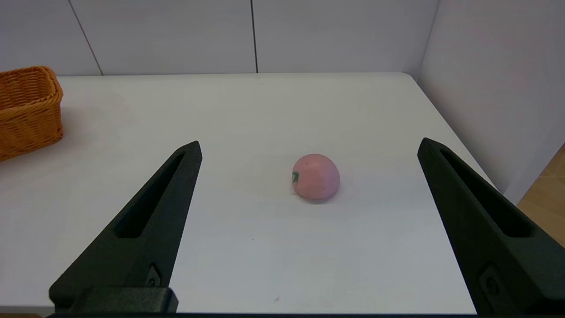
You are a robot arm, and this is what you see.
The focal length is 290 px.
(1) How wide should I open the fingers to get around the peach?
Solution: 6.8 cm
